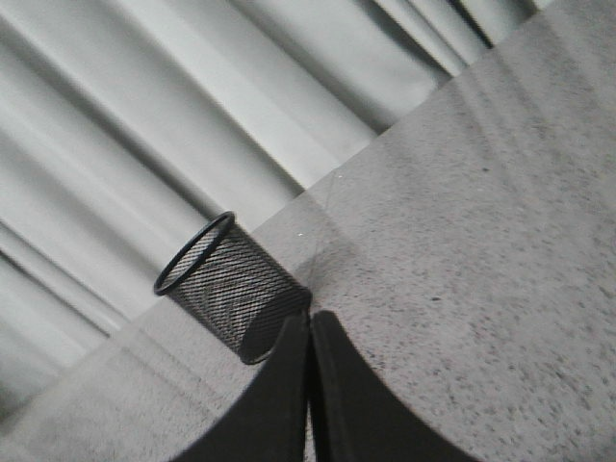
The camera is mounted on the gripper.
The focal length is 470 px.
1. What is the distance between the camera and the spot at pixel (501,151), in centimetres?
35 cm.
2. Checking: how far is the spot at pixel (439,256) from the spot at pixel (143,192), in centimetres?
53 cm.
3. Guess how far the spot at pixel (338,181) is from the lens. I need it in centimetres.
58 cm.
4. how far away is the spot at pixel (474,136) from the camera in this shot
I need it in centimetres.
40 cm.
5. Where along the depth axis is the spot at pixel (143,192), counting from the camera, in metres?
0.71 m.
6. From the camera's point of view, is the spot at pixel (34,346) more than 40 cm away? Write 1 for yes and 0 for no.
1
